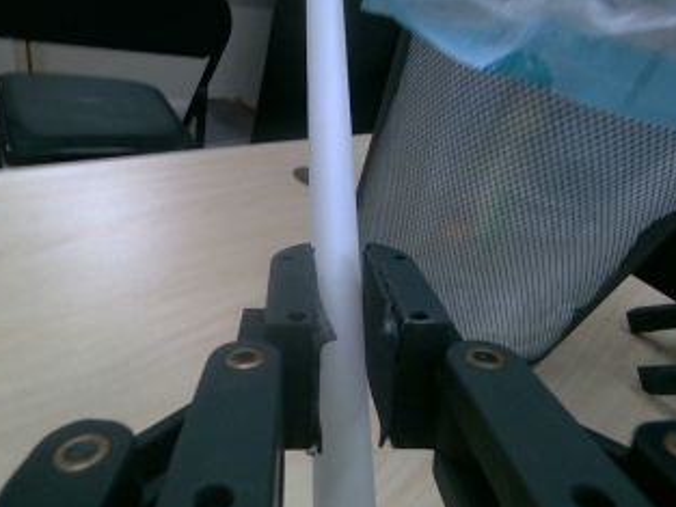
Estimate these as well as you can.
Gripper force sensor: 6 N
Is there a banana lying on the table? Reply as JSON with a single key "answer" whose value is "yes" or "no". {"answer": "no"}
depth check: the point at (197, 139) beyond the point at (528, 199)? Yes
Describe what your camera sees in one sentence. Two black gripper fingers are on either side of a long white rod above a light wood surface, with a dark mesh object, some blue and whitish sheeting and a black chair behind.
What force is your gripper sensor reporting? 6 N
